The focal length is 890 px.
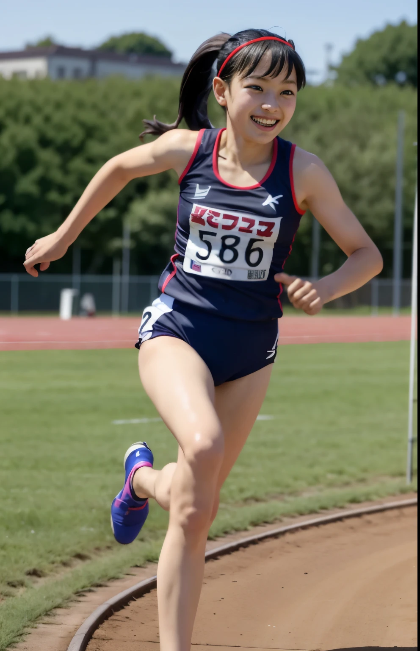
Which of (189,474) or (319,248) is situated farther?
(319,248)

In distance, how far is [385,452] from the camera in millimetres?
9062

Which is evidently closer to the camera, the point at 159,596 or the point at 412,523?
the point at 159,596

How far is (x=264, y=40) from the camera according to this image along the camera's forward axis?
3.38 meters

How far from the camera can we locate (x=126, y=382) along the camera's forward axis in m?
14.7

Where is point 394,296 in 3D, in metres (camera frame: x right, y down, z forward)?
(9.24, -1.47, 44.59)

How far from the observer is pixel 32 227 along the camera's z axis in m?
43.7

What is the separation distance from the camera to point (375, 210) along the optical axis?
4797cm

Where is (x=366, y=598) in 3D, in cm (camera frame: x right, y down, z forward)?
(82, 143, 466)

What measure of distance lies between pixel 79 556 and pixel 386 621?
198 cm

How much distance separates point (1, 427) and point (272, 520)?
4406mm

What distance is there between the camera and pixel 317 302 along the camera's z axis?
2.98 meters

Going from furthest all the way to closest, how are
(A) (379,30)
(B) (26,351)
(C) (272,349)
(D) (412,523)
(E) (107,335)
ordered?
(A) (379,30) → (E) (107,335) → (B) (26,351) → (D) (412,523) → (C) (272,349)

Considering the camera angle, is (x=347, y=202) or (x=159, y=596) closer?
(x=159, y=596)

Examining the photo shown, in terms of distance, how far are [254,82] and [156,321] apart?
38.5 inches

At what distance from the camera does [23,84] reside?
1929 inches

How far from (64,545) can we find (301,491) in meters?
2.56

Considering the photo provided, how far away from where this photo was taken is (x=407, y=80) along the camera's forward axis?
7906 centimetres

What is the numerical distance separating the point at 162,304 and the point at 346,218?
785 millimetres

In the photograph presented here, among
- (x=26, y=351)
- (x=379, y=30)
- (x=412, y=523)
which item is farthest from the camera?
(x=379, y=30)

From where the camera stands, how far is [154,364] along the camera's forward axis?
10.9 feet

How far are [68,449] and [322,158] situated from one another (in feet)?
132

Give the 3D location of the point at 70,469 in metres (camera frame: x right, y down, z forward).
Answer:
(-1.21, 1.24, 7.68)
